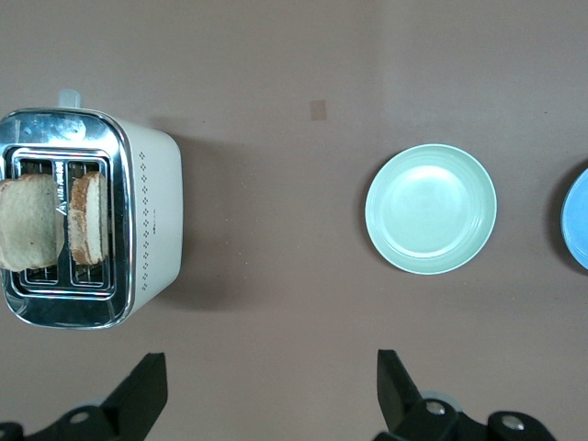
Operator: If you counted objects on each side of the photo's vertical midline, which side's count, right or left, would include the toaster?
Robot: Left
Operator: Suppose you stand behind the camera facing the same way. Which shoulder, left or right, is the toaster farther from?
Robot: Right
